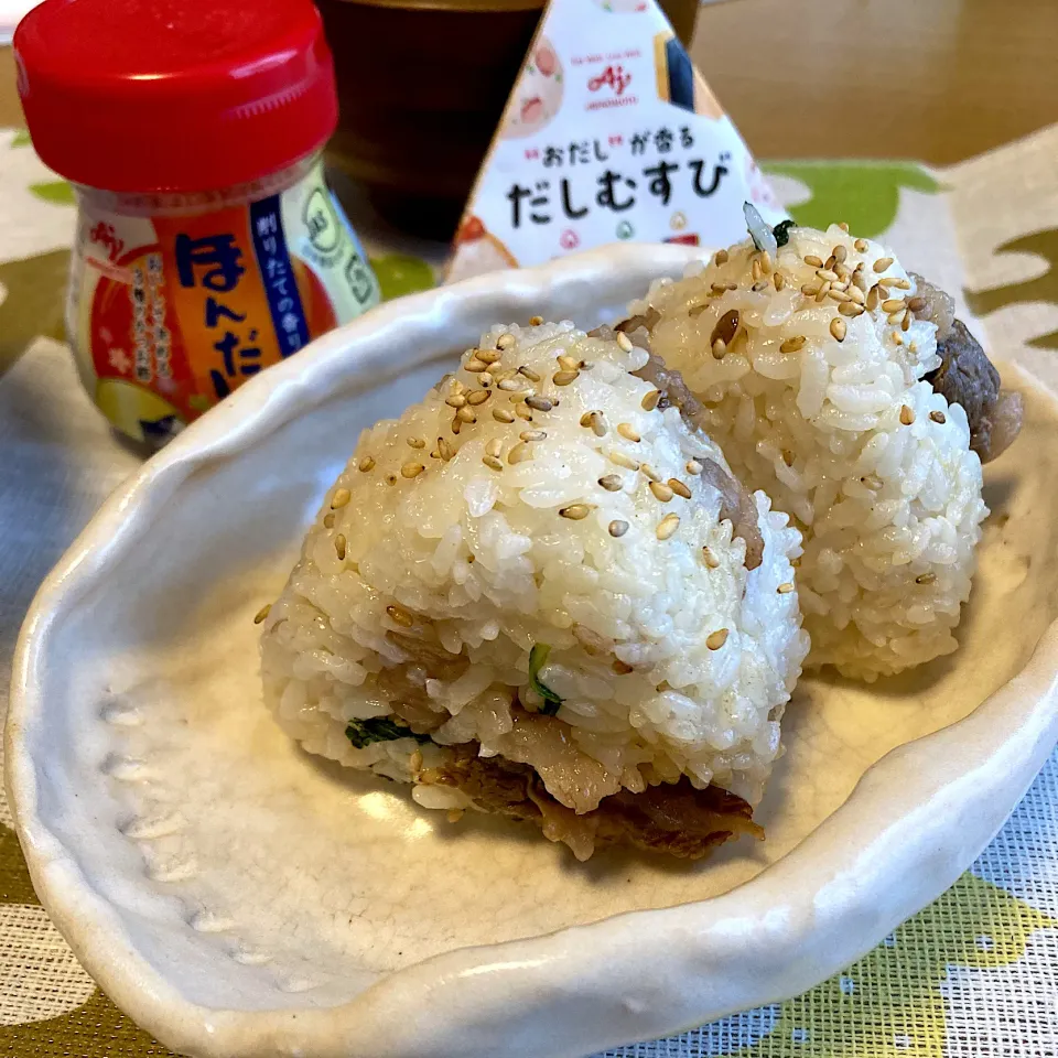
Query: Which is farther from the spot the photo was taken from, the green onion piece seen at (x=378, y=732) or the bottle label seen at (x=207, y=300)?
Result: The bottle label, I'd say.
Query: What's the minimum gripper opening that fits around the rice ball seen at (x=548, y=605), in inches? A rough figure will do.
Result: The rice ball seen at (x=548, y=605): about 3 in.
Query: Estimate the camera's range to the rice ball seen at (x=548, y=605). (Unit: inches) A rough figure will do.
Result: Estimated at 9 in.
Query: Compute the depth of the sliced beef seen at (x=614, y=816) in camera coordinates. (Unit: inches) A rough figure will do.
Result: Close to 9 in.
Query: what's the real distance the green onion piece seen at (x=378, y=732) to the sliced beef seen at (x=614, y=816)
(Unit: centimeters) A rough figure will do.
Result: It comes to 4 cm.
